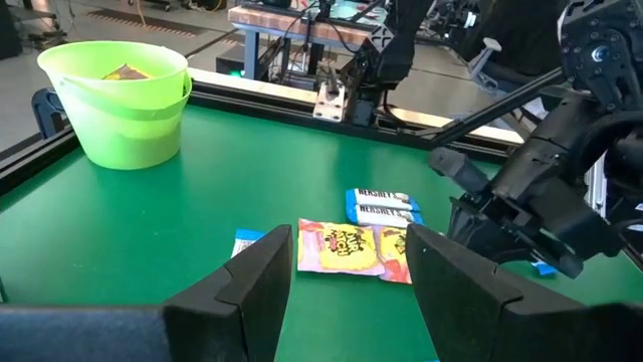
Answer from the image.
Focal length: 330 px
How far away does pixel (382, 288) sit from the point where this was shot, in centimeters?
30.8 centimeters from the camera.
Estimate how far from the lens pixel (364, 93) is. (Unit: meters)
Somewhere near 0.532 meters.
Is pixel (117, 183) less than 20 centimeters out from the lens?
No.
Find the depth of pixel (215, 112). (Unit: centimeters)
Roughly 55.7 centimeters from the viewpoint.
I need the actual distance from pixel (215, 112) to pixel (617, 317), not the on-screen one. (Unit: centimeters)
Close to 58.0 centimeters.
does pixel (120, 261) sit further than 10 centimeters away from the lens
Yes.
